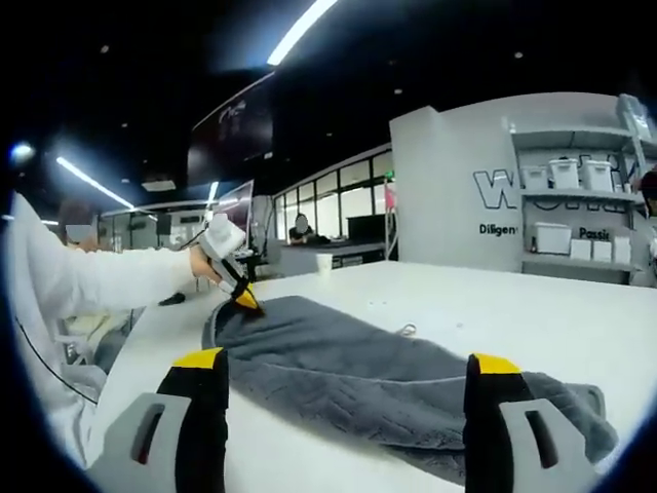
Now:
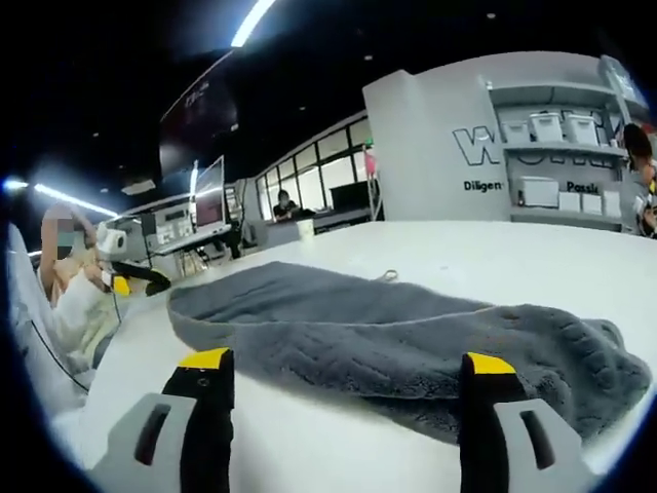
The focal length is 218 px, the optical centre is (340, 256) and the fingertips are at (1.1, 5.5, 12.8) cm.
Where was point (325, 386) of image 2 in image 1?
[356, 435]
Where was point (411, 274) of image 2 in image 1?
[427, 328]
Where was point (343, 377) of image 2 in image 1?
[373, 430]
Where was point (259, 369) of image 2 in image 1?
[293, 412]
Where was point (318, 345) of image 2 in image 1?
[353, 402]
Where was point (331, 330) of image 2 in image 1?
[360, 385]
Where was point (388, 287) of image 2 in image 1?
[407, 342]
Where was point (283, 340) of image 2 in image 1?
[319, 391]
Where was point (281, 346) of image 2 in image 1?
[317, 396]
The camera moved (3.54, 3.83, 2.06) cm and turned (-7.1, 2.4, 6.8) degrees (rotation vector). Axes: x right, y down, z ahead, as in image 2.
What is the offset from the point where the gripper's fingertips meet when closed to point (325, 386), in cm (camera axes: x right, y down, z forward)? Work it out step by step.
Same point in image 1: (356, 435)
Lens distortion: too large to triangulate
Depth ≈ 14.1 cm
Right of the camera ≈ -1.1 cm
Down from the camera ≈ 9.7 cm
Offset = (right, down, depth) - fingertips = (-1.1, 9.7, 14.1) - (1.1, 5.5, 12.8) = (-2.2, 4.2, 1.3) cm
Between the fingers? no
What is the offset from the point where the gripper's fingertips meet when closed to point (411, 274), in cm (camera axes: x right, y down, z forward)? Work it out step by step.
Same point in image 1: (427, 328)
Lens distortion: too large to triangulate
Depth ≈ 35.4 cm
Right of the camera ≈ 11.9 cm
Down from the camera ≈ 3.0 cm
Offset = (right, down, depth) - fingertips = (11.9, 3.0, 35.4) - (1.1, 5.5, 12.8) = (10.8, -2.5, 22.6) cm
Between the fingers? no
